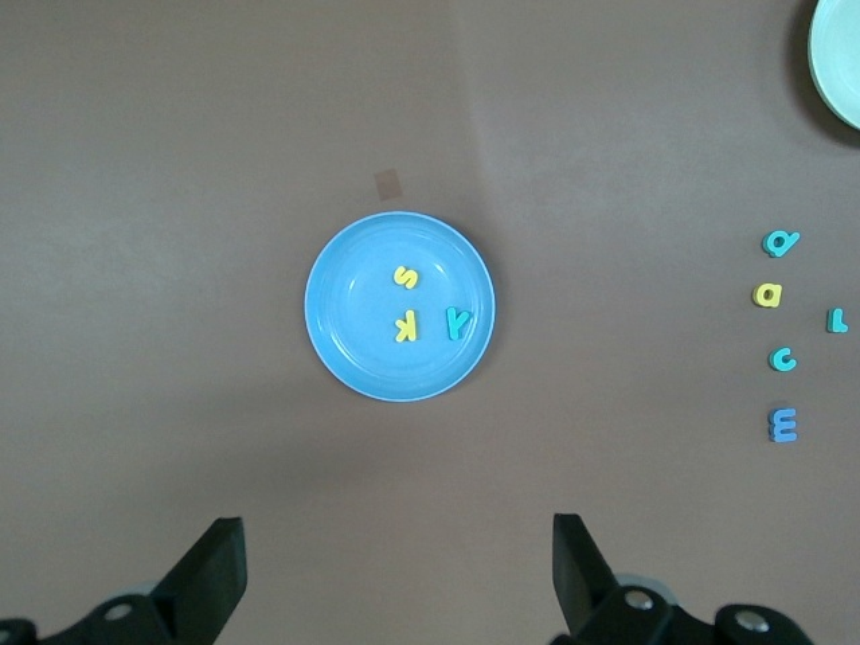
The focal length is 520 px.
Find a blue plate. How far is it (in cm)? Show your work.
Position in the image: (393, 265)
Endpoints: (305, 307), (495, 307)
Apparent span = 495 - 305 = 190 px
Physical span ≈ 19.8 cm
Distance from the camera = focal length · physical span / apparent span = 520 · 19.8 / 190 = 54.2 cm
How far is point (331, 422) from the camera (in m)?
0.581
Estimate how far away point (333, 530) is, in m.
0.595
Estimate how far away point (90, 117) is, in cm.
55.2
